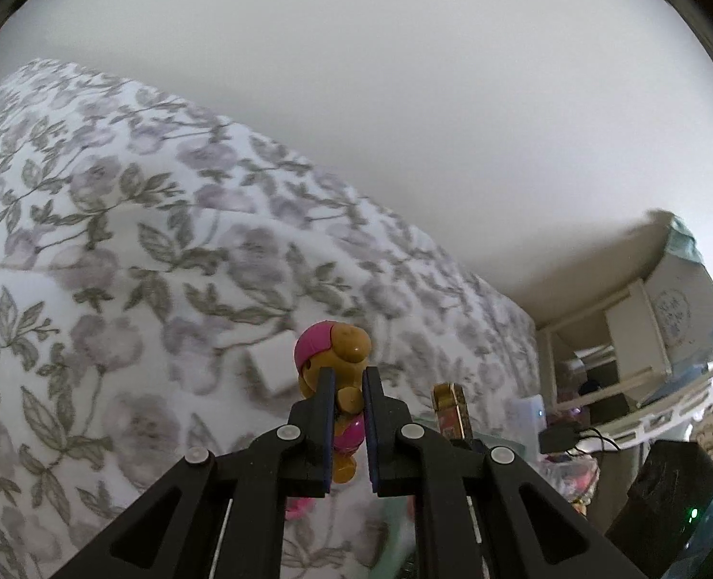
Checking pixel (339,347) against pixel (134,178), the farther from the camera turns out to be pixel (134,178).
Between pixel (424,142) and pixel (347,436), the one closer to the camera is pixel (347,436).
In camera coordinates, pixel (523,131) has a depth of 31.0 cm.
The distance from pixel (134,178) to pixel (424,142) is 35.6 cm.
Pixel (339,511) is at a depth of 20.2 cm.
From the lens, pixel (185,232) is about 23.6 cm away.
